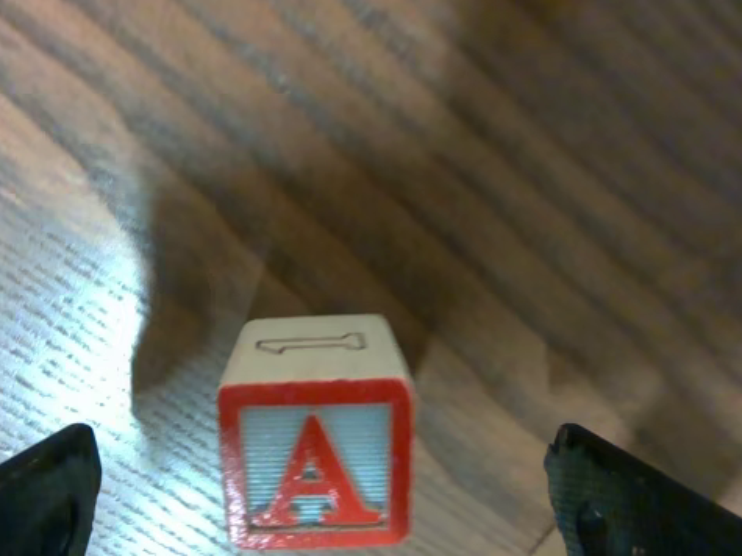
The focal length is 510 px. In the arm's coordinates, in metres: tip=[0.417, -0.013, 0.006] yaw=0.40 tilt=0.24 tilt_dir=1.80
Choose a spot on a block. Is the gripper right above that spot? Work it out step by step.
Block: pixel (317, 383)
Going straight down, the gripper lands at: (314, 454)
Offset right in the image ≈ -0.001 m
Offset up in the image ≈ 0.022 m
Image right, in the arm's axes = (cos(yaw), sin(yaw)) = (cos(0.40), sin(0.40)) = (0.921, 0.389)
Image up, in the arm's axes = (-sin(yaw), cos(yaw)) = (-0.389, 0.921)
Move = offset right × image right + offset up × image up = -0.001 × (0.921, 0.389) + 0.022 × (-0.389, 0.921) = (-0.009, 0.020) m
Target = tip + move = (0.417, -0.013) + (-0.009, 0.020) = (0.408, 0.007) m
Distance to move = √((-0.009)² + 0.020²) = 0.022 m
Lined up (within 0.02 m)? 0.022 ≥ 0.02, so no
